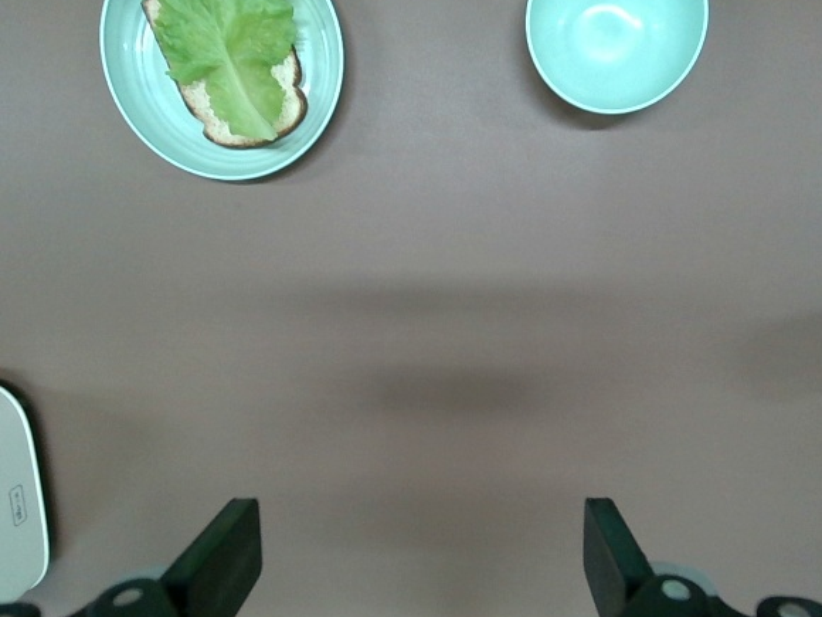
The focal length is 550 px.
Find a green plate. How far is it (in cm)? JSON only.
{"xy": [146, 97], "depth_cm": 46.1}
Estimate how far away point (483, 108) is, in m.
0.470
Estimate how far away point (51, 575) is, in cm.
57.8
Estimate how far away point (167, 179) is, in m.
0.488
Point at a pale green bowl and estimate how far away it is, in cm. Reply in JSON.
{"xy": [615, 23], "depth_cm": 44.3}
